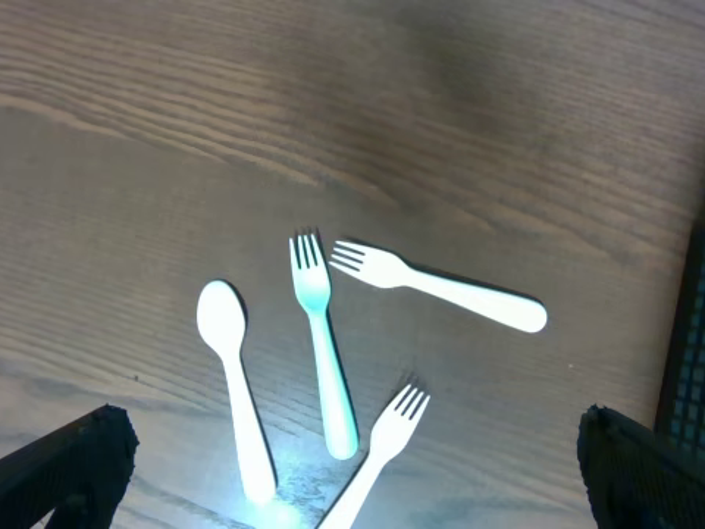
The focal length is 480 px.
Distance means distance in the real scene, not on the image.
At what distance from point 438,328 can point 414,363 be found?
1.21 inches

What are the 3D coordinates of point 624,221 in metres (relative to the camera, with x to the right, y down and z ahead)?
(0.203, -0.032, 0.354)

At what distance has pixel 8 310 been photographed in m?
0.353

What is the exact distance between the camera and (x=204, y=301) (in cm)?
35.0

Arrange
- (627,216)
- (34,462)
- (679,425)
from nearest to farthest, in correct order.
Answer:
(34,462)
(679,425)
(627,216)

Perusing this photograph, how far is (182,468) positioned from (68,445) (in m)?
0.294

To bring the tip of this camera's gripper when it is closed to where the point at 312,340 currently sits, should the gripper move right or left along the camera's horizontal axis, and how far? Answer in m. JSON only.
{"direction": "left", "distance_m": 0.028}

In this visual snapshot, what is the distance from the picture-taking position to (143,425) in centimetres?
34.3

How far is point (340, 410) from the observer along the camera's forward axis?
338mm

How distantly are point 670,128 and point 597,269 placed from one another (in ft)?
0.410

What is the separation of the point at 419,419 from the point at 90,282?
0.862ft

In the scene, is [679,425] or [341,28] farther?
[341,28]

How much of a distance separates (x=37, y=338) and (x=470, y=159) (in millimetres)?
351

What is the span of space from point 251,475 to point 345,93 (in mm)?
291

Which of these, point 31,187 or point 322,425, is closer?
point 322,425

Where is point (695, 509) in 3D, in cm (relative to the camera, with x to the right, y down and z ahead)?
(4.4, 3.2, 6.1)

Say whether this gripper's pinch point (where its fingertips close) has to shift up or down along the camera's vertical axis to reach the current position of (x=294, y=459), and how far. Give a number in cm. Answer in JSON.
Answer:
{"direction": "down", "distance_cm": 10.5}

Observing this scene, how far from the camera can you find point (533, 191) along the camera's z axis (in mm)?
358

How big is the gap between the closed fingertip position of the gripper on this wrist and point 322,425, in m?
0.260

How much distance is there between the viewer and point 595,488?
8.7 centimetres

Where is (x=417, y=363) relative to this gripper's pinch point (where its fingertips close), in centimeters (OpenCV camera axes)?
(4.8, 3.8, 25.0)

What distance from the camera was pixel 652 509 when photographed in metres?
0.071

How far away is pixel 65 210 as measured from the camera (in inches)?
14.21

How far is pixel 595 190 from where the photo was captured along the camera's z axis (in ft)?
1.173

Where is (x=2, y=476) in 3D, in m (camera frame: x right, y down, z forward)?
(-0.050, 0.030, 0.067)

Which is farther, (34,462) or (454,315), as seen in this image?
(454,315)

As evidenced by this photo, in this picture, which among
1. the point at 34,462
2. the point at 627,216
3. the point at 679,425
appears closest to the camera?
the point at 34,462
